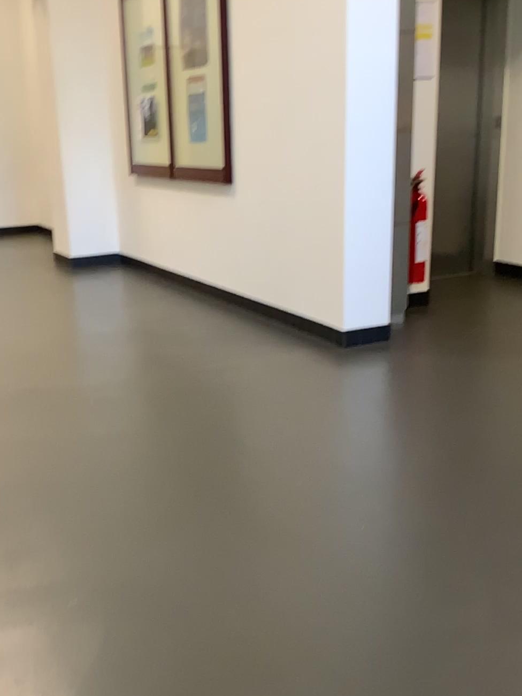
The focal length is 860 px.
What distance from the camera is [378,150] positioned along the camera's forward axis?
14.8 feet

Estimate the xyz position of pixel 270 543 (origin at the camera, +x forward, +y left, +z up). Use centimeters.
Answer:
(249, -3, -57)

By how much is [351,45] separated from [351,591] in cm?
292

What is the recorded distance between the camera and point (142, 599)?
2.19 metres

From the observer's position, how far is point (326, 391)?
389 cm

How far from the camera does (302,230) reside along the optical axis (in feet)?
15.6

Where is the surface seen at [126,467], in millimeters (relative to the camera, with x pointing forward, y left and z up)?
(3070, 488, -433)

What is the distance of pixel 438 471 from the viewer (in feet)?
9.80

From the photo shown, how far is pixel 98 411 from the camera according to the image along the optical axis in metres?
3.66

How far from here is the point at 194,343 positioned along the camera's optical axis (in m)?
4.76

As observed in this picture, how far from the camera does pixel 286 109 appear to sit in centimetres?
474

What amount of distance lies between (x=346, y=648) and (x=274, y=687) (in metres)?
0.22

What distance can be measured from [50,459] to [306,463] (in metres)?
0.95

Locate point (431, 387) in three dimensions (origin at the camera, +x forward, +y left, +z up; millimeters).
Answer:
(3914, -768, -178)

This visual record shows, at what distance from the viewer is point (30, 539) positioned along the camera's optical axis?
2518mm
